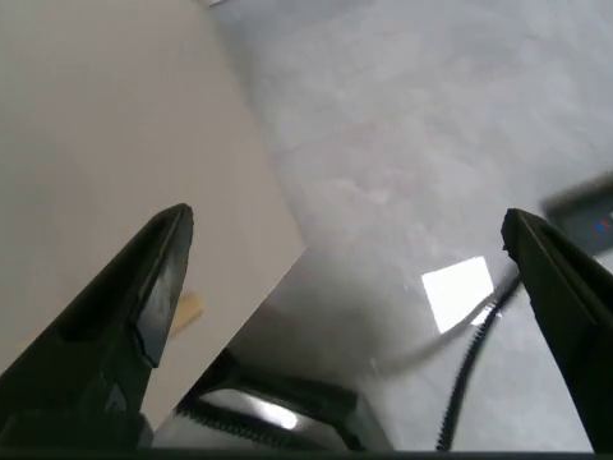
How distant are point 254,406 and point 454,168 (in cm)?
47.0

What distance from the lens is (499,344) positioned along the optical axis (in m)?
0.709

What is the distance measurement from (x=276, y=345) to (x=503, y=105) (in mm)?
562

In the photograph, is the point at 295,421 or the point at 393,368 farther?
the point at 393,368

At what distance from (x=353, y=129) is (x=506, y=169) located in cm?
25.6

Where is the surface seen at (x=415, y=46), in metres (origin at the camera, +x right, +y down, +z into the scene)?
(0.177, -0.296, 0.669)

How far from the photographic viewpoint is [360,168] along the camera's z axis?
0.698 meters

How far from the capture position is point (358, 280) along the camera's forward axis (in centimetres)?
72.6

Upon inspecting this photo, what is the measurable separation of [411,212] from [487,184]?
128 mm

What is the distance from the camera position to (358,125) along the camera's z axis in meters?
0.693

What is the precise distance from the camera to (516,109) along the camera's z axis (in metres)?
0.655

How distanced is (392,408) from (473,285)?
0.879 feet

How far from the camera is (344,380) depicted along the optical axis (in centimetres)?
75.7

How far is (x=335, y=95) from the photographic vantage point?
2.269ft

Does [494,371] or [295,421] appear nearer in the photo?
[295,421]

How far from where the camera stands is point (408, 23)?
66.7cm

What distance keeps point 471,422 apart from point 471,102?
0.563 meters

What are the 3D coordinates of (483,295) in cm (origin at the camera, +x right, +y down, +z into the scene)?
(29.9, 11.1, 69.6)

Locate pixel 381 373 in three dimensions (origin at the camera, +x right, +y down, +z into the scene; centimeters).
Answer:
(13.4, 25.7, 74.7)

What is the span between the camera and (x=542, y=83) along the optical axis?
64.9 centimetres

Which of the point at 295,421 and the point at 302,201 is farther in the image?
the point at 302,201
